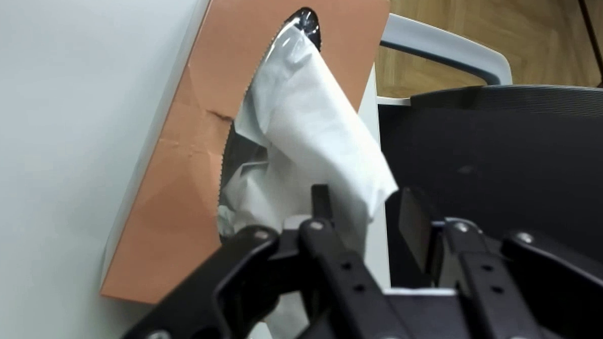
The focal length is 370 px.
(1) The pale table at pixel (52, 136) vs the white tissue at pixel (309, 116): is the first one farther from the camera?
Solution: yes
(2) depth of the salmon-pink tissue box at pixel (179, 203)
No need to be exact. Tell me briefly.
Solution: I'd say 205 millimetres.
(3) Say the depth of the black office chair at pixel (481, 161). No need to be exact. Tell me briefly.
Solution: It's about 538 millimetres away.
(4) Which is nearer to us in this shot, the spot at (315, 99) or the spot at (590, 182)? Tell me briefly.
Solution: The spot at (315, 99) is the nearer one.
(5) How far is the black office chair at pixel (481, 161) from the pale table at pixel (52, 136)? No need to be exact. Tell me briefly.
Solution: Best guess: 518 millimetres.
(6) Say the depth of the spot at (300, 228). No need to be exact. Tell me briefly.
Solution: 126 millimetres.
